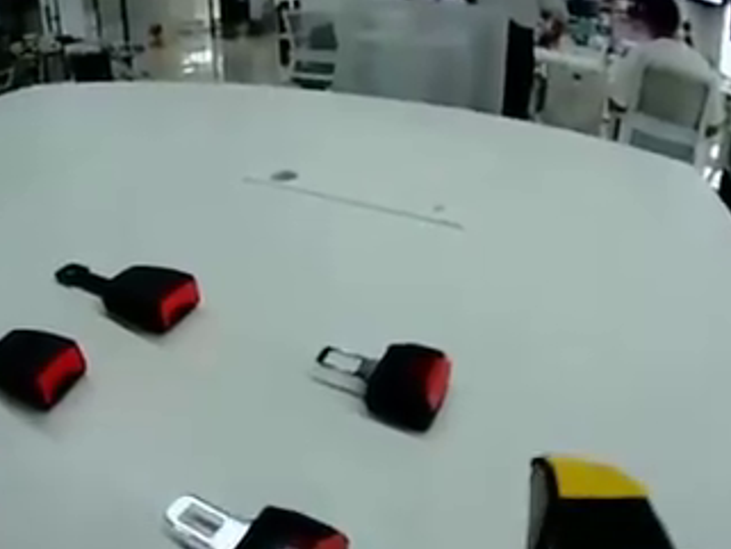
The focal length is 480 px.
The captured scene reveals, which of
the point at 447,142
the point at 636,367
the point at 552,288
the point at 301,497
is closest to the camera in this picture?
the point at 301,497

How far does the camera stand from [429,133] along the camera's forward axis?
87.1 cm

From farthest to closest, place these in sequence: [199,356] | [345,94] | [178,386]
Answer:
[345,94]
[199,356]
[178,386]

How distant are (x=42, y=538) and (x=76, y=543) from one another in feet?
0.067

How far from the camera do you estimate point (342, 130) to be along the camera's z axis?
0.851 m

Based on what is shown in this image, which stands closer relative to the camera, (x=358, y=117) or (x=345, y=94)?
(x=358, y=117)

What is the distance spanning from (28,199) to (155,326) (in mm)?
390

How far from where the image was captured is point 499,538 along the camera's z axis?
228 mm

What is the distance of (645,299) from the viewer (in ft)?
1.454

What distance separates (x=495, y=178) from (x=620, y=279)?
10.56 inches

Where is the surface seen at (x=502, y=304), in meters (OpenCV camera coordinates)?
(0.122, 0.026, 0.415)

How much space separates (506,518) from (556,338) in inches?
7.04

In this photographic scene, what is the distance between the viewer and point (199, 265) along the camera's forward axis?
16.78 inches

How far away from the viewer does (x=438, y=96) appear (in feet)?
3.629

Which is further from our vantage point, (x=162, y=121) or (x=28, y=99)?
(x=28, y=99)

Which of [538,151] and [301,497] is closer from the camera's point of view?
[301,497]

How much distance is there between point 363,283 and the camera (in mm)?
424

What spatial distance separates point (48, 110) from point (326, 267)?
1093mm

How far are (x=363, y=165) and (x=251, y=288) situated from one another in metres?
0.346

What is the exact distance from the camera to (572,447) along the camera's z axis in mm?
285

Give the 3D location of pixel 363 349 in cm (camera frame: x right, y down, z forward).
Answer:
(-0.1, 5.4, 34.9)

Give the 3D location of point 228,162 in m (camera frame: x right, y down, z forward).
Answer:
(-0.196, -0.164, 0.670)

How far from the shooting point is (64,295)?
0.363 meters
